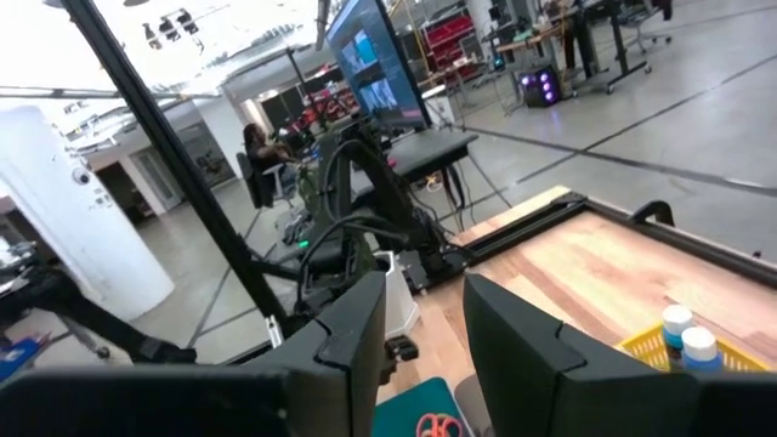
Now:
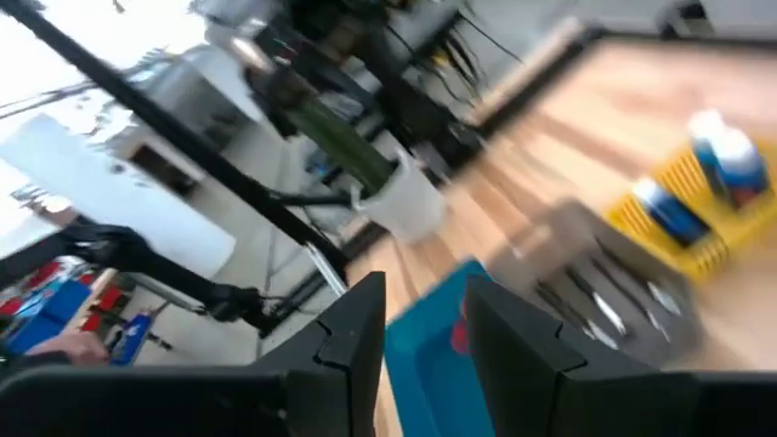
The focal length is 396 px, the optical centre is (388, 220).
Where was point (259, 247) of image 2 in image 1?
[196, 302]
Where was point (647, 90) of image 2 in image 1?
[619, 263]
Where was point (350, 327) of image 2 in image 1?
on the gripper
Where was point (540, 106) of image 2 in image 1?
[521, 248]
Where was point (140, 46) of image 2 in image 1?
[156, 78]
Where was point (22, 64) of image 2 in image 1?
[34, 58]
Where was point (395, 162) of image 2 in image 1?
[381, 260]
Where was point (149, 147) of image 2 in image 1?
[122, 167]
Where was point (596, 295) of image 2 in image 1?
out of view
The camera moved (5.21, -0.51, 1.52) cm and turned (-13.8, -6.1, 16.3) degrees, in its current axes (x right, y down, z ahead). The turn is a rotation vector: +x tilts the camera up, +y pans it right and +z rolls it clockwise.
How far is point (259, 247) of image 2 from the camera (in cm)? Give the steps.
Same point in image 1: (196, 302)
Lens distortion: small
Corrected for the turn = (196, 302) rotated by (13.8, 6.1, -16.3) degrees = (266, 246)
Parallax in x = 266 - 259 = 7 px, too small to triangulate
Depth by eye ≈ 436.3 cm
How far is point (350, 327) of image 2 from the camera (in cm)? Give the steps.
Same point in image 1: it moves with the camera, so can't triangulate
Depth by eye ≈ 7.2 cm
